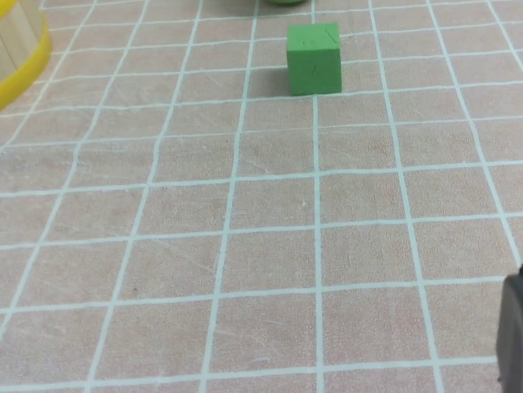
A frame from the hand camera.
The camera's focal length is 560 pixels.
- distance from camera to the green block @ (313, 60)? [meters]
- It's about 0.368 m away.
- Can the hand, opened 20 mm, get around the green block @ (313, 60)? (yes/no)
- no
